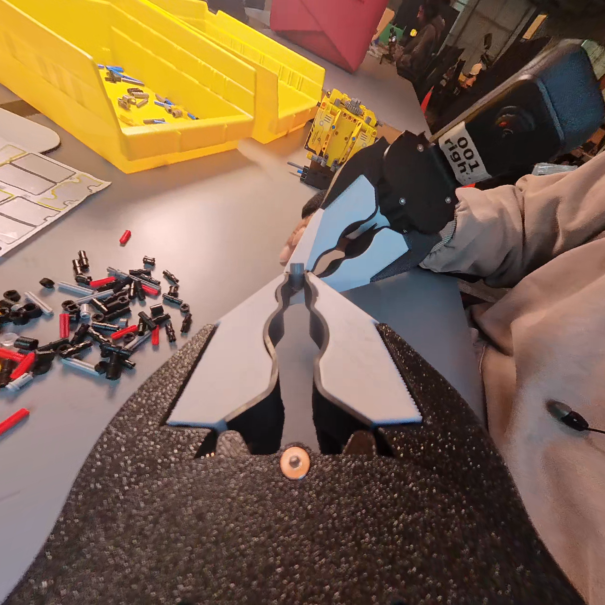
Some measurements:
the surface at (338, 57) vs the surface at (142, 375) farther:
the surface at (338, 57)
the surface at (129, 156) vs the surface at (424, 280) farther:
the surface at (424, 280)
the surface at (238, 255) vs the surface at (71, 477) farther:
the surface at (238, 255)
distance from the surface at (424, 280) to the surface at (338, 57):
0.876 m
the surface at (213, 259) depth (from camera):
0.255 m
